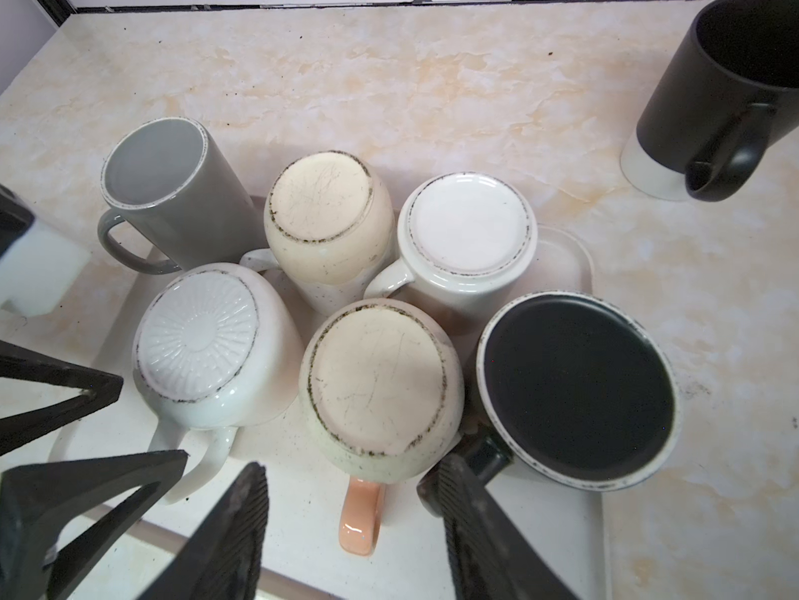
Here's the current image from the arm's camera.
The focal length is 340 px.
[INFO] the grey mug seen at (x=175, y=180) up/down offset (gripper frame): 0.046m up
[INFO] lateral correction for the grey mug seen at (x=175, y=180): left
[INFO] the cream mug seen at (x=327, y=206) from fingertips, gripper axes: 0.012m to the left / 0.033m up / 0.146m forward
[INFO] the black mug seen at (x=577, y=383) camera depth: 0.145m
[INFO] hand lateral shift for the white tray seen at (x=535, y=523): 0.113m to the right
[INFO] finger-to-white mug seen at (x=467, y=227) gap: 0.152m
